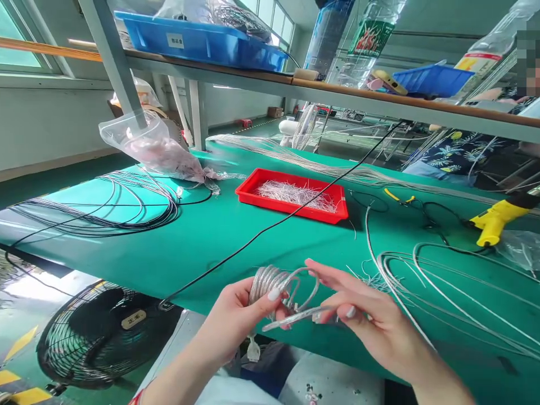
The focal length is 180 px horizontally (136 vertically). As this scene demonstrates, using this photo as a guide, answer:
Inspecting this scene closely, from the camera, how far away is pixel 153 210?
514mm

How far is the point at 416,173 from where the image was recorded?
1.192 m

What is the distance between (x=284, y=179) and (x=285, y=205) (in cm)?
20.9

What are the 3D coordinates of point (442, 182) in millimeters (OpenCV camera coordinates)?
(1021, -155, 1065)

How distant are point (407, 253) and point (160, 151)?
2.891 feet

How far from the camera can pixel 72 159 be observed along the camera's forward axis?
196.4 cm

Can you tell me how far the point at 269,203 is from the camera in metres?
0.574

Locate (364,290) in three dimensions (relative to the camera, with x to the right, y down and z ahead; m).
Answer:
(0.102, 0.126, 0.197)

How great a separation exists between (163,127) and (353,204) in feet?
2.526

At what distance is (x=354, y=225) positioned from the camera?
62.1 centimetres

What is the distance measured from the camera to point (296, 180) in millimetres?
724

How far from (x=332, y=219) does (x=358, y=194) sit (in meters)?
0.331

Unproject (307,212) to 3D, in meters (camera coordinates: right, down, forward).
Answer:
(0.117, 0.039, 0.564)

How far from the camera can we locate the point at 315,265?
0.231m

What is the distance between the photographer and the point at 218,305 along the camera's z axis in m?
0.205

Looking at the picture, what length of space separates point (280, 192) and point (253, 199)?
11.3 cm

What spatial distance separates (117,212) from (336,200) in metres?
0.710

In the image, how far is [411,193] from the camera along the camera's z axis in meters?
0.900
